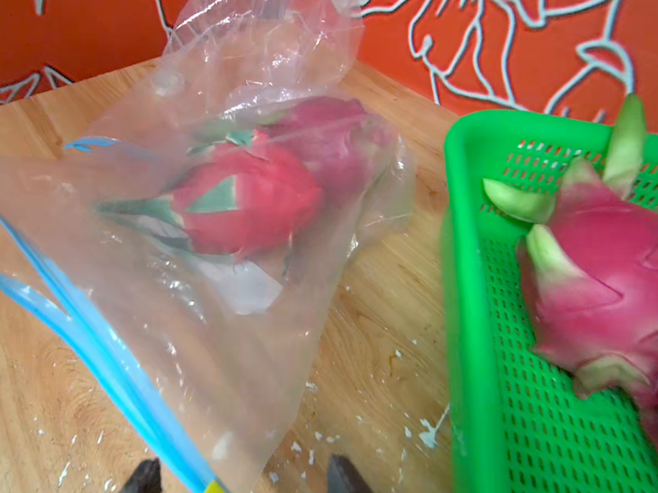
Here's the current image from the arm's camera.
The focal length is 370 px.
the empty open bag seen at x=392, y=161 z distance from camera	Not in this picture.
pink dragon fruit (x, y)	x=248, y=202
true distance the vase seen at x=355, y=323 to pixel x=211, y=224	Not in view.
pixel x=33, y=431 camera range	20 centimetres.
